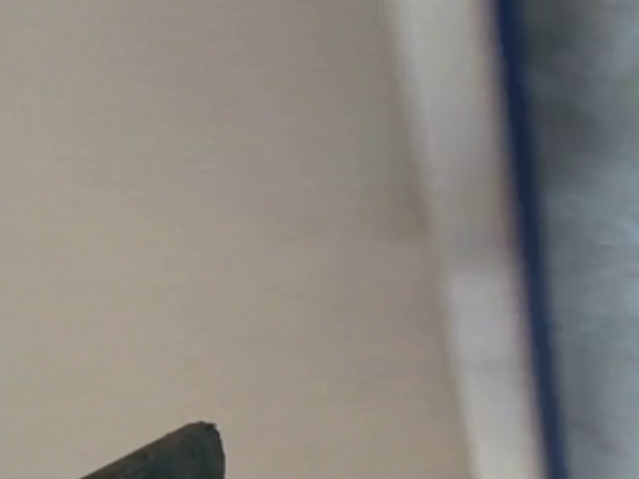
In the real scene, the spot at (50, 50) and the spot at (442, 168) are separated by nine centimetres, point to point.
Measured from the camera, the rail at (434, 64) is sixteen centimetres away.
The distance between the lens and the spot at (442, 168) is seventeen centimetres.
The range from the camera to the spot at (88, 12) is nineteen centimetres.
